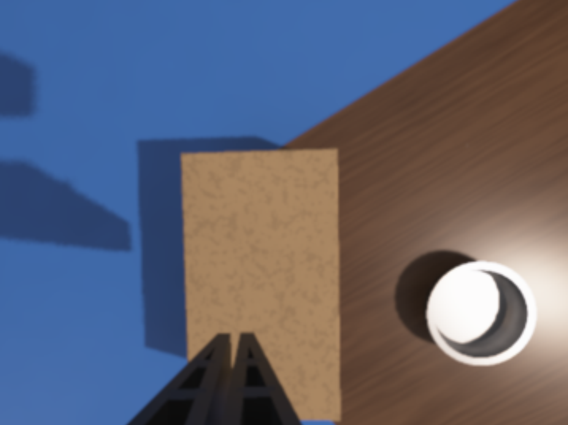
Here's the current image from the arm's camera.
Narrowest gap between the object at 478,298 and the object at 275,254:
5.7 cm
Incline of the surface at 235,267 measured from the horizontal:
0 degrees
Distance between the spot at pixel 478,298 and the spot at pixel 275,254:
13.8 cm
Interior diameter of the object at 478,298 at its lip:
5.3 cm
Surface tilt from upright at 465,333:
89 degrees
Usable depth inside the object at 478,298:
1.3 cm
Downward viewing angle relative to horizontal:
88 degrees
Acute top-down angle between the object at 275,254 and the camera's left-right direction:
89 degrees
